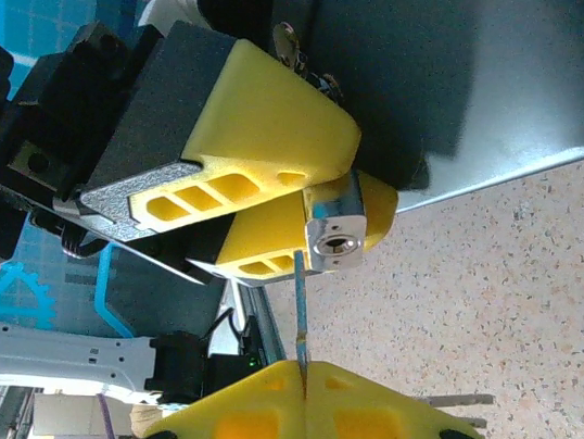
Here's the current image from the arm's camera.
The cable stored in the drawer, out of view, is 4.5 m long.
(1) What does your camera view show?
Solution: A yellow and black gripper holds a small metal block with a round hole, while the tips of another yellow gripper at the bottom hold a thin rod near it, above a speckled floor.
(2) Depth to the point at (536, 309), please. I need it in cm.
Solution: 20.2
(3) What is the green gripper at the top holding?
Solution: It's yellow and black, holding a metal block.
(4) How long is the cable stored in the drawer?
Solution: 4.5 m
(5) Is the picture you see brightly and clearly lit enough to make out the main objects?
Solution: Yes, though slightly grainy.
